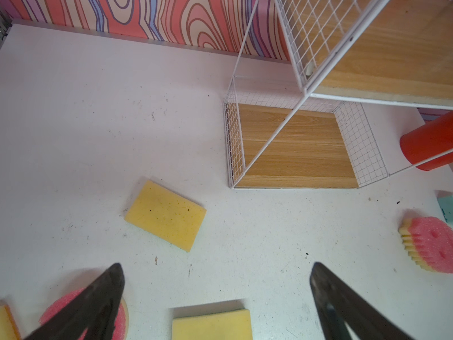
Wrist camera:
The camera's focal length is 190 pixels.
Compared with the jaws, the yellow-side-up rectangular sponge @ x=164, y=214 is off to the left.
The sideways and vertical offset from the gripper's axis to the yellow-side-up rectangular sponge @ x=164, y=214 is 8.3 centimeters to the left and 11.7 centimeters down.
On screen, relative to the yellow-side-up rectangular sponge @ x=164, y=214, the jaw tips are lower.
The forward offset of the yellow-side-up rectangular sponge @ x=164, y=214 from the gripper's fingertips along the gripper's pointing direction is 18.2 centimeters.
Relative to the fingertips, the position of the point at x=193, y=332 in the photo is lower.
